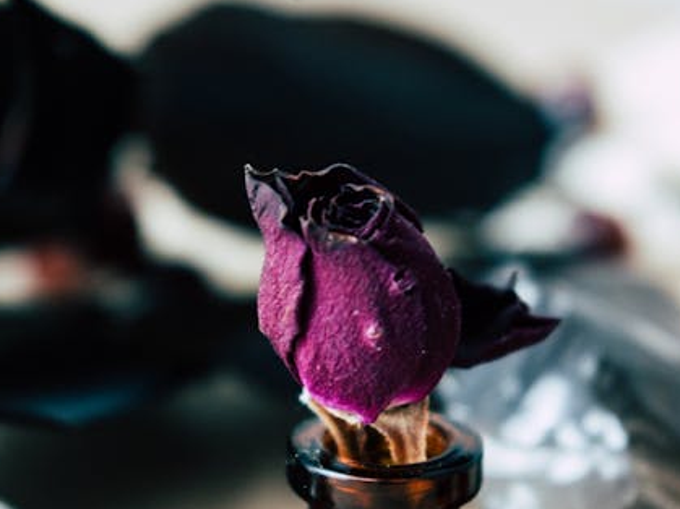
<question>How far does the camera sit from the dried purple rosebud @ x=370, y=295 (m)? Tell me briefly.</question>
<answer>Relative to the camera, the dried purple rosebud @ x=370, y=295 sits at a depth of 0.190 m.</answer>
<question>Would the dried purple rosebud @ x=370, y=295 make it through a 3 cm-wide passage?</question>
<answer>Yes.</answer>
